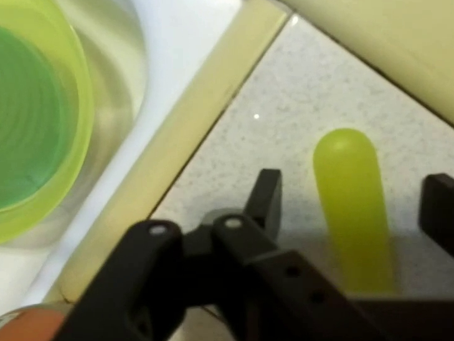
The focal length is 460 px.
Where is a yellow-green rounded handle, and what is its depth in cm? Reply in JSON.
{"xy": [352, 199], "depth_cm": 16.3}
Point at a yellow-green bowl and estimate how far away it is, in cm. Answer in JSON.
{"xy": [75, 125], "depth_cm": 28.8}
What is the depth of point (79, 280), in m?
0.177
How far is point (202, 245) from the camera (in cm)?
12.0
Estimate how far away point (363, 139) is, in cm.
16.0
